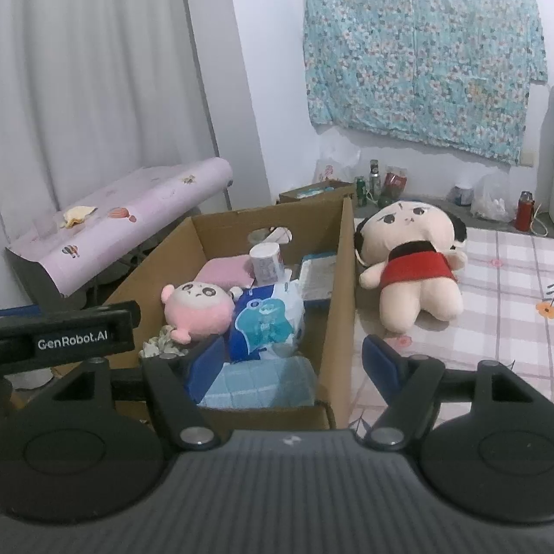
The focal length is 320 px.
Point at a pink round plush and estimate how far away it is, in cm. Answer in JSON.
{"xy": [197, 310], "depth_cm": 39.9}
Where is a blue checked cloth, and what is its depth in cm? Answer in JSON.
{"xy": [262, 383], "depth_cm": 32.4}
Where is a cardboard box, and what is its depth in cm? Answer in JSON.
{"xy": [342, 277], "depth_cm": 30.2}
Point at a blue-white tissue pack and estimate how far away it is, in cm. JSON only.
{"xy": [266, 323], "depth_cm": 37.9}
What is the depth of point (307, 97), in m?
1.684
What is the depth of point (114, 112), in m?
1.147
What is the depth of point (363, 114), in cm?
159.7
